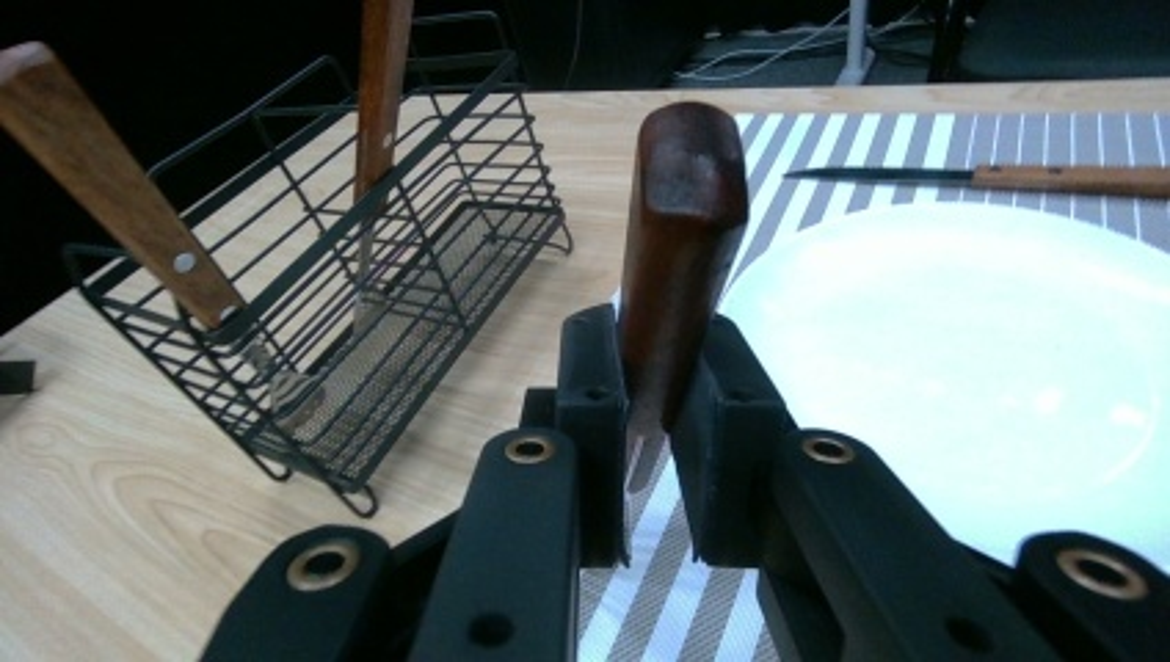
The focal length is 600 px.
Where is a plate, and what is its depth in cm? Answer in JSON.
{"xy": [953, 324], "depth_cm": 27.3}
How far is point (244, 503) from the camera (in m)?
0.300
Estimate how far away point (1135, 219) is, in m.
0.296
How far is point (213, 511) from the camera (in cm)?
30.1
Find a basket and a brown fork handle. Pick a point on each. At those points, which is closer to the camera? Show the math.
Basket: pixel (307, 255), depth ≈ 21.5 cm
Brown fork handle: pixel (688, 199), depth ≈ 6.4 cm
Compare the depths: 6.4 < 21.5
Closer to the camera: brown fork handle
